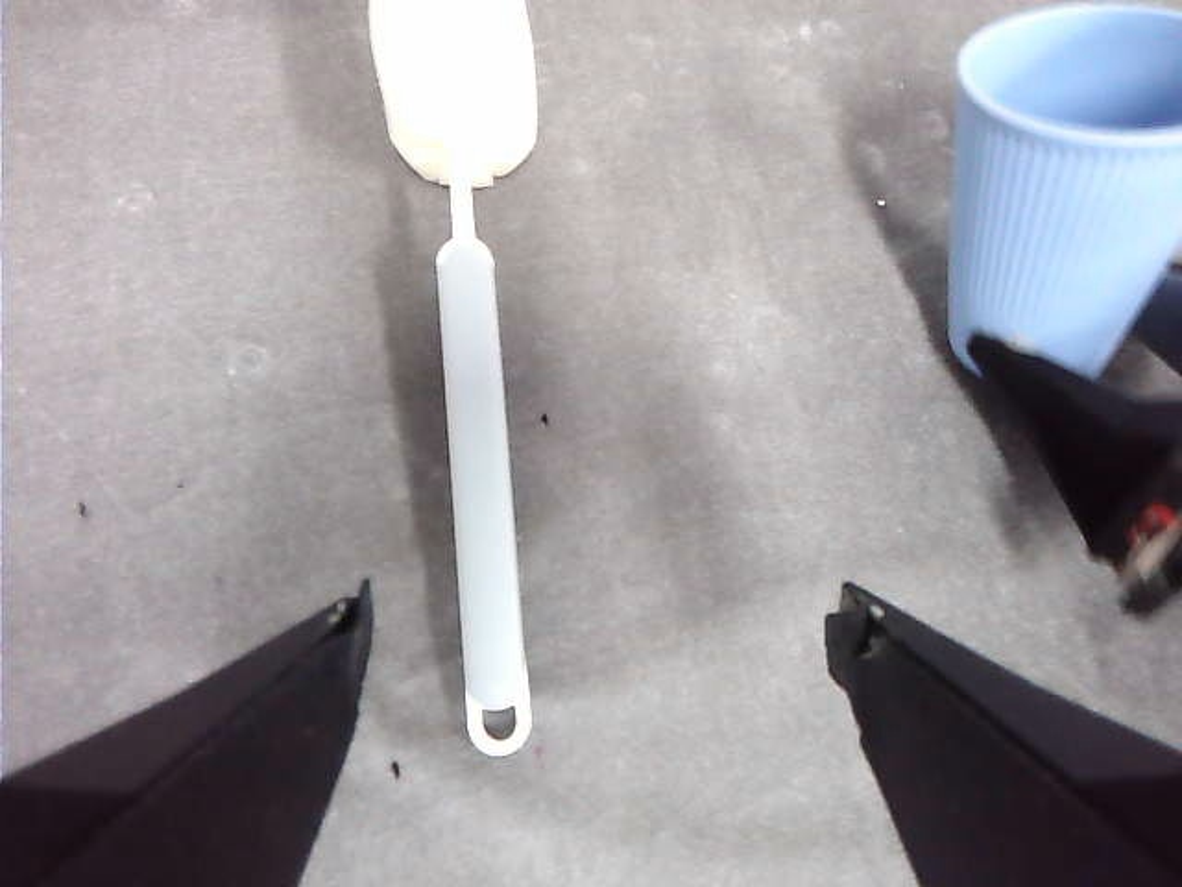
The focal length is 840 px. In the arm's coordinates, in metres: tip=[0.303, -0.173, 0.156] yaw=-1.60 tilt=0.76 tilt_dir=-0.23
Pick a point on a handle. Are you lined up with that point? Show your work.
Handle: at (477, 429)
Where the gripper would land if it went straight down: (524, 699)
Error right in the image ≈ -0.019 m
Error up in the image ≈ 0.080 m
Image right, in the arm's axes = (cos(yaw), sin(yaw)) = (cos(-1.60), sin(-1.60)) = (-0.029, -1.000)
Image up, in the arm's axes = (-sin(yaw), cos(yaw)) = (1.000, -0.029)
Move = error right × image right + error up × image up = -0.019 × (-0.029, -1.000) + 0.080 × (1.000, -0.029) = (0.081, 0.017) m
Target = tip + move = (0.303, -0.173) + (0.081, 0.017) = (0.384, -0.156) m
Distance to move = √(0.081² + 0.017²) = 0.083 m
Lined up (within 0.02 m)? 0.083 ≥ 0.02, so no
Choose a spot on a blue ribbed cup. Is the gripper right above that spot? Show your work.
Blue ribbed cup: at (1068, 106)
Where the gripper would land if it went straight down: (524, 699)
Error right in the image ≈ 0.161 m
Error up in the image ≈ 0.176 m
Image right, in the arm's axes = (cos(yaw), sin(yaw)) = (cos(-1.60), sin(-1.60)) = (-0.029, -1.000)
Image up, in the arm's axes = (-sin(yaw), cos(yaw)) = (1.000, -0.029)
Move = error right × image right + error up × image up = 0.161 × (-0.029, -1.000) + 0.176 × (1.000, -0.029) = (0.171, -0.166) m
Target = tip + move = (0.303, -0.173) + (0.171, -0.166) = (0.474, -0.339) m
Distance to move = √(0.171² + (-0.166)²) = 0.238 m
Lined up (within 0.02 m)? 0.238 ≥ 0.02, so no
